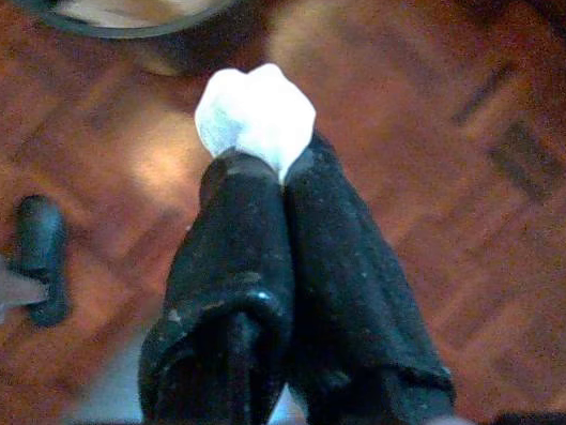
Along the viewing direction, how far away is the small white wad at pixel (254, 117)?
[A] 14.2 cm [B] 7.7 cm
[B] 7.7 cm

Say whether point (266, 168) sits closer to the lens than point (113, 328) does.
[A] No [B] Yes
[B] Yes

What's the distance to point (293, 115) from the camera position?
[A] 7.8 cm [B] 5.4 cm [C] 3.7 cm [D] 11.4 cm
[A] 7.8 cm

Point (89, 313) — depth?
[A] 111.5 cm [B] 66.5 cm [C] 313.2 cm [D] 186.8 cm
[B] 66.5 cm

